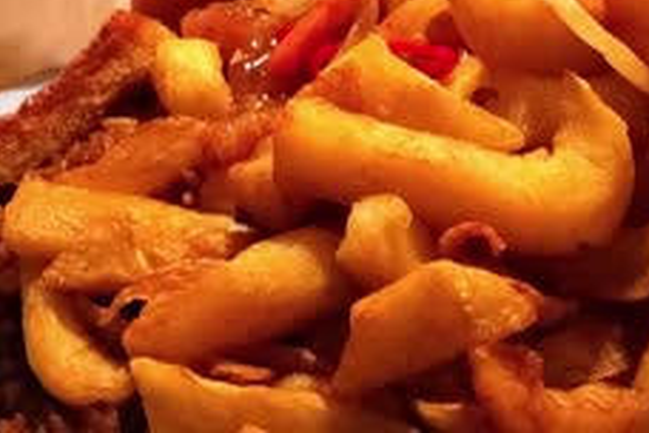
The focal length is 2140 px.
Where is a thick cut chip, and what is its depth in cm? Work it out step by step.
Position in the image: (468, 172)
Edge pixels: (274, 152), (630, 189)
Size in pixels = sqrt((630 - 274)^2 + (189 - 152)^2) = 358 px
True size ≈ 6.8 cm
Depth = focal length * true size / size in pixels = 2140 * 6.8 / 358 = 40.6 cm
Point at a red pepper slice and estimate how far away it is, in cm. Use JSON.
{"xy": [314, 38], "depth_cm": 48.0}
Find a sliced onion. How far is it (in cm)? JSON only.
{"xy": [590, 32], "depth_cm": 41.8}
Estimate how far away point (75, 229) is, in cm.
42.5
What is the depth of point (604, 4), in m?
0.427
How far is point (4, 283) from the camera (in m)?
0.439
